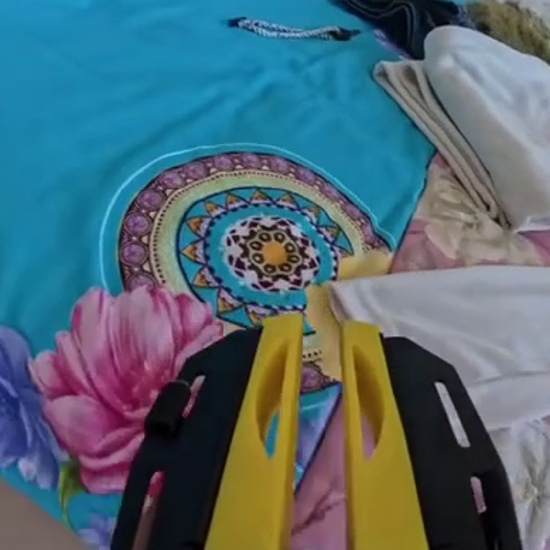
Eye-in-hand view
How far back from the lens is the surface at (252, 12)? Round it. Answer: The depth of the surface at (252, 12) is 42 cm.
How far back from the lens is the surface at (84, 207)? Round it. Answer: The depth of the surface at (84, 207) is 22 cm.
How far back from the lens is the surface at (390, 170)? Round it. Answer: The depth of the surface at (390, 170) is 34 cm.
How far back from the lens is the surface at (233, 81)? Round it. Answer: The depth of the surface at (233, 81) is 33 cm.
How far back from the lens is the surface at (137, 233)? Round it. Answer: The depth of the surface at (137, 233) is 22 cm.
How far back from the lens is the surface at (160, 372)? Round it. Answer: The depth of the surface at (160, 372) is 19 cm.
